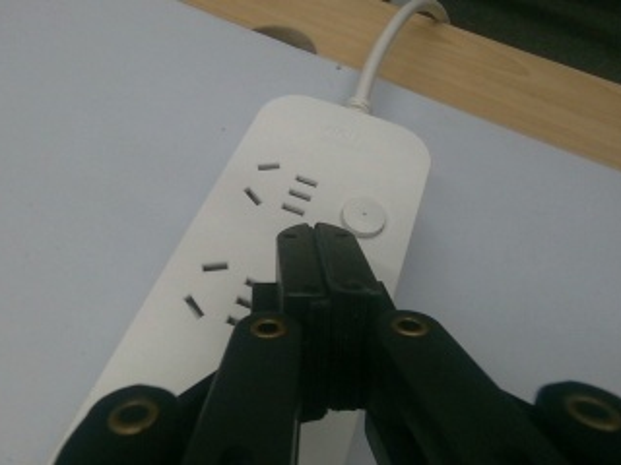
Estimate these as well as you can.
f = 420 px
**Question:** How wide should I open the fingers to get around the round button?
**Answer:** 1.4 cm

**Question:** Can you tell how far the power strip is from the camera?
**Answer:** 14.4 cm

**Question:** Tell me how far it is between the round button at x=361, y=216 and the power strip at x=330, y=165.
**Answer:** 2.2 cm

**Question:** I'd like the distance from the camera to the round button.
**Answer:** 13.4 cm

